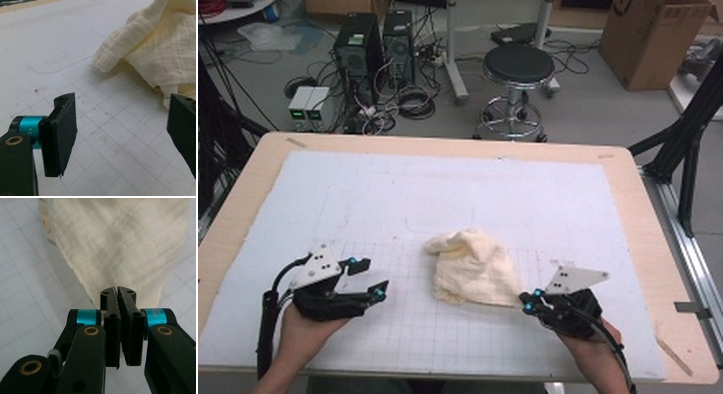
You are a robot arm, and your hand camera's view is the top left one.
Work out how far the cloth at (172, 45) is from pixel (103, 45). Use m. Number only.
0.087

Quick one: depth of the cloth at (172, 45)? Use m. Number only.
0.202

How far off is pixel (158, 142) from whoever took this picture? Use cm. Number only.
17.6

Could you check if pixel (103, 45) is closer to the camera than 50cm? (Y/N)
Y.

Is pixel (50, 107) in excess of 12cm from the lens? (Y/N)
Y.

